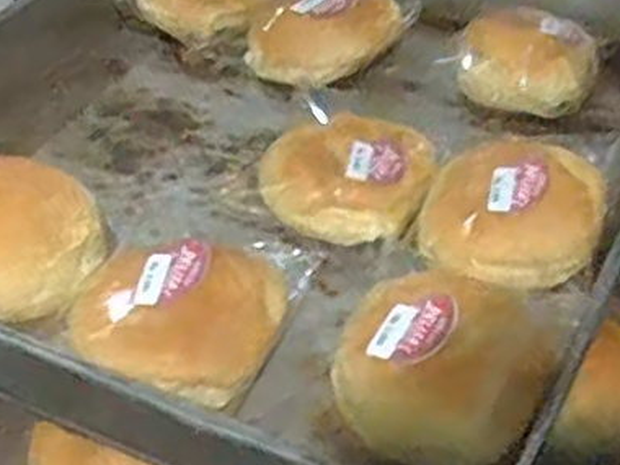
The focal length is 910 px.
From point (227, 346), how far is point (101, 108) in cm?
25.8

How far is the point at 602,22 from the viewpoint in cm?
59.4

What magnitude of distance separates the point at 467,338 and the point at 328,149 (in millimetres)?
145

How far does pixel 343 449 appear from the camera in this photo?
0.410m

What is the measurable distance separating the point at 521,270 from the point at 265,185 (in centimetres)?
14.2

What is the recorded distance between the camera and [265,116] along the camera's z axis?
23.42 inches

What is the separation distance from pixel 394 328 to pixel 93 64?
0.337 metres

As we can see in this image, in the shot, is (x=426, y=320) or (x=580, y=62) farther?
(x=580, y=62)

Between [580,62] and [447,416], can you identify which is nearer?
[447,416]

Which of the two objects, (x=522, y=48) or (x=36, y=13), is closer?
(x=522, y=48)

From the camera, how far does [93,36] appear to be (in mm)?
637

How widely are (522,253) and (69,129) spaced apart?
30.8cm

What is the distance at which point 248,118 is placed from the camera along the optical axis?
59.7cm

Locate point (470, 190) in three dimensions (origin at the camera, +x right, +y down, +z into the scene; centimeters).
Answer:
(8.3, -2.2, 46.7)

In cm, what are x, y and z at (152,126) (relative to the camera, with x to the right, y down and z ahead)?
(-10.0, -6.8, 58.9)

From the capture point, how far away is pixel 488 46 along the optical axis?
0.545 meters

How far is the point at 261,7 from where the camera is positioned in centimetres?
65.4

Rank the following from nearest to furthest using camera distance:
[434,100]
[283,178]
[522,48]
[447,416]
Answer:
[447,416] < [283,178] < [522,48] < [434,100]

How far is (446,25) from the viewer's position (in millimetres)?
644

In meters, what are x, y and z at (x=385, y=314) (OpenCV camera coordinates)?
(0.033, 0.036, 0.398)

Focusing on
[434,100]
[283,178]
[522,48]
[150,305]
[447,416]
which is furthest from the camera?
[434,100]

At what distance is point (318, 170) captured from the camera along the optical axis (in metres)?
0.474

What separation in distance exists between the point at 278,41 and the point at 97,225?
17.6 centimetres
